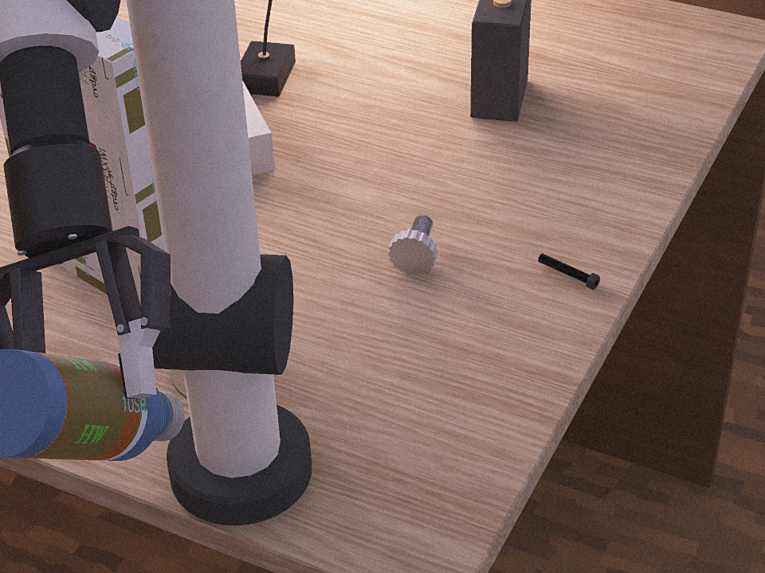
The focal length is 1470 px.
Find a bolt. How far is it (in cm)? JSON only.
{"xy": [570, 271], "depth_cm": 145.4}
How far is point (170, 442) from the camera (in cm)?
125.9
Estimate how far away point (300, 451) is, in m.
1.245
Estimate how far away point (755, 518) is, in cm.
232.2
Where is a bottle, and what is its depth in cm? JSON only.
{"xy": [77, 410], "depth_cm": 75.3}
